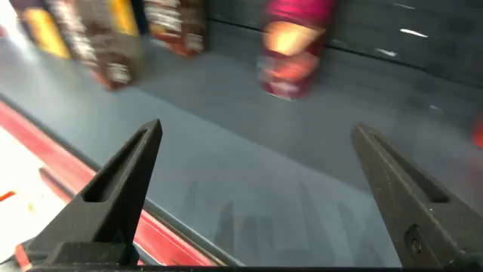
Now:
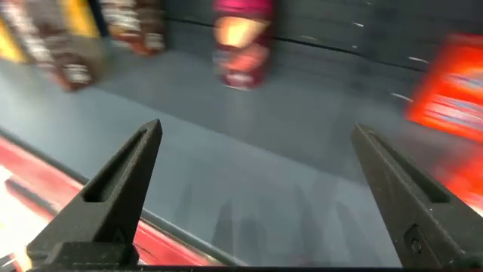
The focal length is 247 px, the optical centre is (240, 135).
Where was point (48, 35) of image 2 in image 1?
[94, 34]
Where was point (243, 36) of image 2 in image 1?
[293, 43]
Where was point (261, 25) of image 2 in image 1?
[314, 32]
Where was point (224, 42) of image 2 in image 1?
[272, 48]
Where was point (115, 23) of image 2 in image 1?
[157, 22]
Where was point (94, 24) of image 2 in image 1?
[134, 22]
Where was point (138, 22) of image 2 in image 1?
[179, 22]
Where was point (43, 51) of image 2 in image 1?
[88, 49]
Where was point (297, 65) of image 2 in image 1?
[346, 76]
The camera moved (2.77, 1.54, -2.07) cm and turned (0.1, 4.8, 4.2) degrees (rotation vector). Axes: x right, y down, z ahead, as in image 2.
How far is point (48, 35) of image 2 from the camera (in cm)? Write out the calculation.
Match in image 1: (94, 34)
Lens distortion: small
Corrected for the turn = (94, 34) rotated by (-0.1, -4.8, -4.2) degrees = (57, 41)
Parallax in x = 57 − 48 = 9 px, too small to triangulate
Depth ≈ 32.0 cm
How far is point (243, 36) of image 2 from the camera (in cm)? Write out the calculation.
Match in image 1: (293, 43)
Lens distortion: small
Corrected for the turn = (293, 43) rotated by (-0.1, -4.8, -4.2) degrees = (265, 42)
Parallax in x = 265 − 243 = 22 px
Pixels from centre = 265 − 240 = 25 px
Depth = (focal length × move right − pixels from centre × move ahead) ÷ parallax = (247 × 2.77 − 25 × (-2.07)) ÷ 22 = (684.19 − (-51.75)) ÷ 22 = 735.94 ÷ 22 = 33.5 cm
